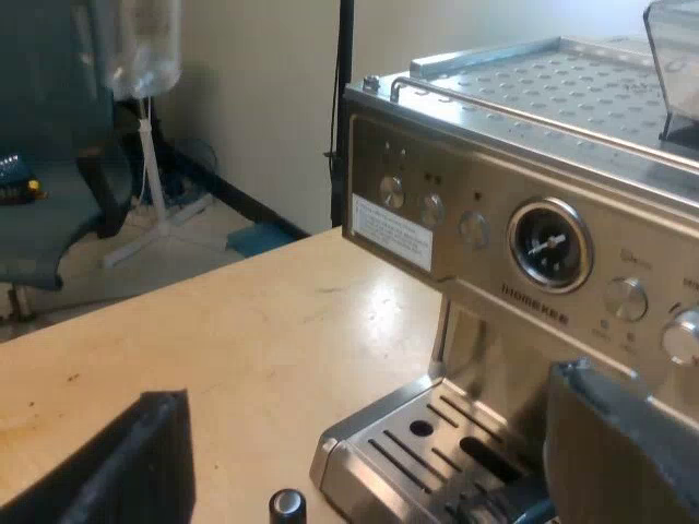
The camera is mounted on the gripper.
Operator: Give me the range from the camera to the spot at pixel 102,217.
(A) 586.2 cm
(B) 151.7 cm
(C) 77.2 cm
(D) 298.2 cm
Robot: (B) 151.7 cm
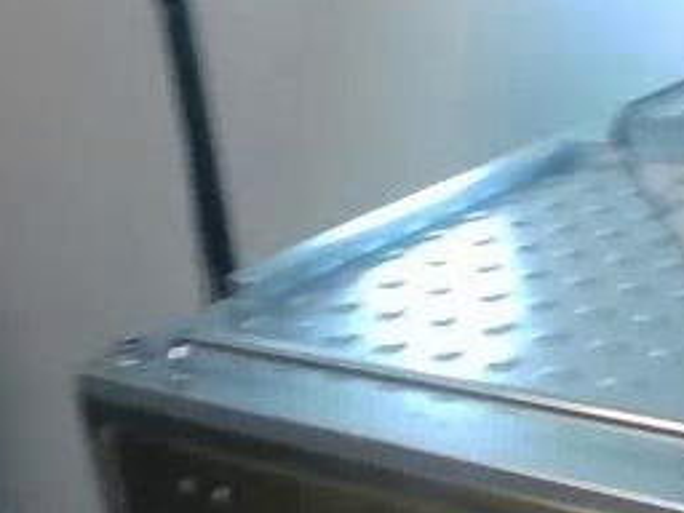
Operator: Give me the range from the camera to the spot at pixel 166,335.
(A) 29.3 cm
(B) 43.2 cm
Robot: (B) 43.2 cm
